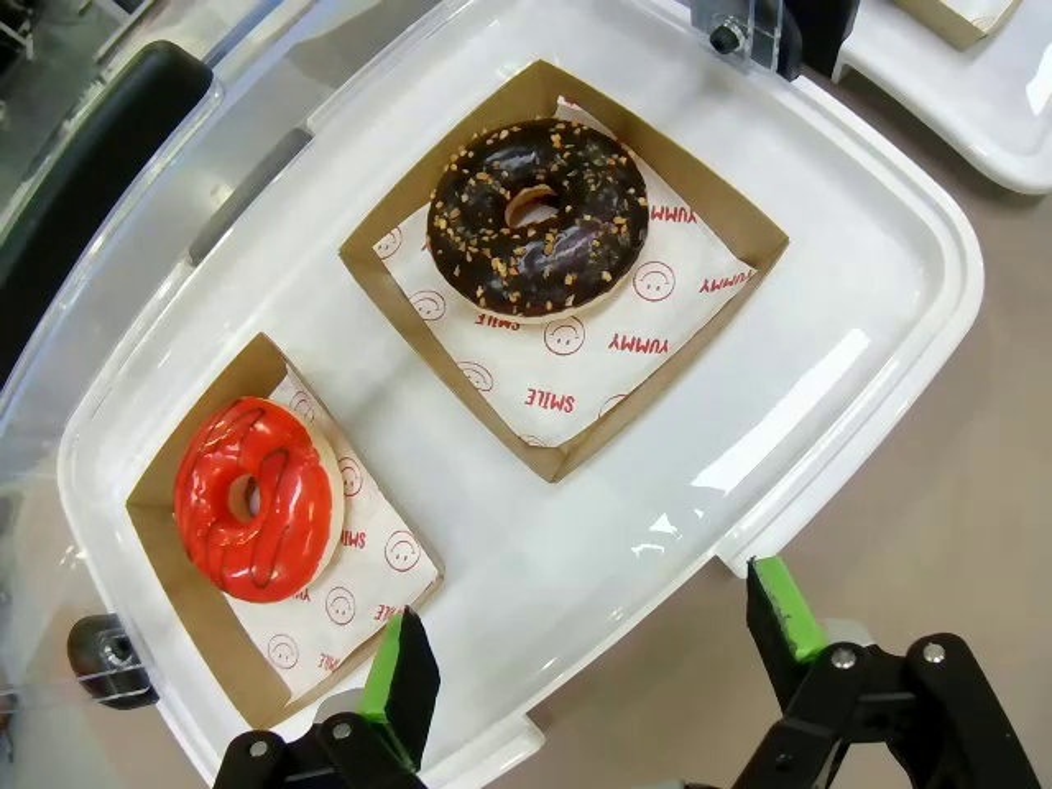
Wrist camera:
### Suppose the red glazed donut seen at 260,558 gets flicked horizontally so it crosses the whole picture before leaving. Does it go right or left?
right

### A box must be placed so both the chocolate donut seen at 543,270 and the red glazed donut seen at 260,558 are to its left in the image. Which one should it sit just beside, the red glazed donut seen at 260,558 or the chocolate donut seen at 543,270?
the chocolate donut

